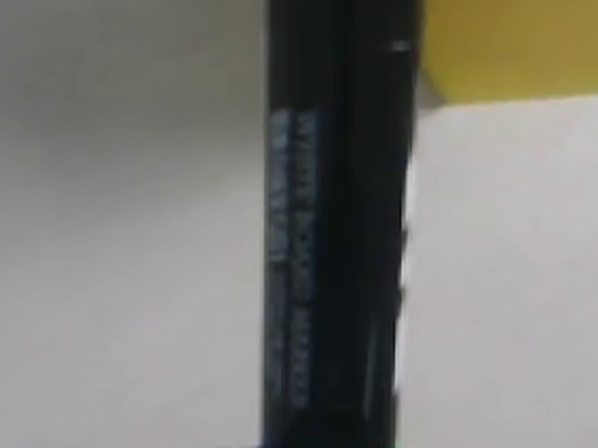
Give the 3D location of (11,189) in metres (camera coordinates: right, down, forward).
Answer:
(-0.043, -0.005, 0.158)

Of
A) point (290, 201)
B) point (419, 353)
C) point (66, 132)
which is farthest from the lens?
point (419, 353)

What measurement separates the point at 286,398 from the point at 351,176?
0.86 inches

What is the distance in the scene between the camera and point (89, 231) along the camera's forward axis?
0.533 feet

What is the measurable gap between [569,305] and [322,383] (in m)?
0.12

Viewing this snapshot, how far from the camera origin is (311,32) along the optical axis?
8.4 cm

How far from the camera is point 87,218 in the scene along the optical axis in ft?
0.53

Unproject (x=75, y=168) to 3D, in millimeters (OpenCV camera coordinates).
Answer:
(-34, -9, 161)

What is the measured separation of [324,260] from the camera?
0.294 ft

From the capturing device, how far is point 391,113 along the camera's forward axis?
0.286 feet

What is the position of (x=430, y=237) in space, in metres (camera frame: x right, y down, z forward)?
(0.024, 0.002, 0.186)

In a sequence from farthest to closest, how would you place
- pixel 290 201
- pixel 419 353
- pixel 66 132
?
pixel 419 353
pixel 66 132
pixel 290 201

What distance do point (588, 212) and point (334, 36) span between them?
0.420 feet

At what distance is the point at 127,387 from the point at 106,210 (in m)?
0.03

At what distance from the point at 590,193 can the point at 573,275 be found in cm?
1.6

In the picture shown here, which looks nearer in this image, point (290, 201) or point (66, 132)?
point (290, 201)

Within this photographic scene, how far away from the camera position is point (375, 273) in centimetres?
9.1

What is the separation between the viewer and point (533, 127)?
0.19 m

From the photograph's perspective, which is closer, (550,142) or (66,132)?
(66,132)

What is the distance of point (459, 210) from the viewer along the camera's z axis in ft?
0.62

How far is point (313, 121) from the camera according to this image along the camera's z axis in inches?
3.40

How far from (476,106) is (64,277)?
0.260 ft
